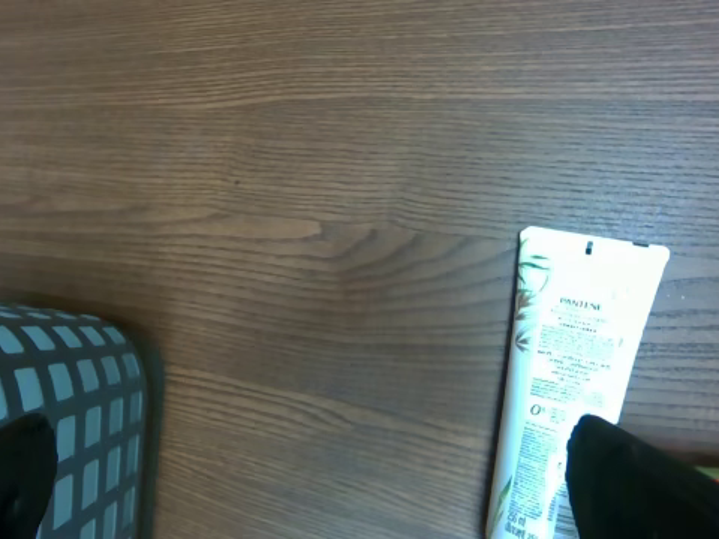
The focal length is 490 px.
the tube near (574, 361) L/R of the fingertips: Right.
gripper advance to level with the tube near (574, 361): 15.0 centimetres.
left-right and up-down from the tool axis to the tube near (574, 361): Right: 15.1 centimetres, down: 9.2 centimetres.
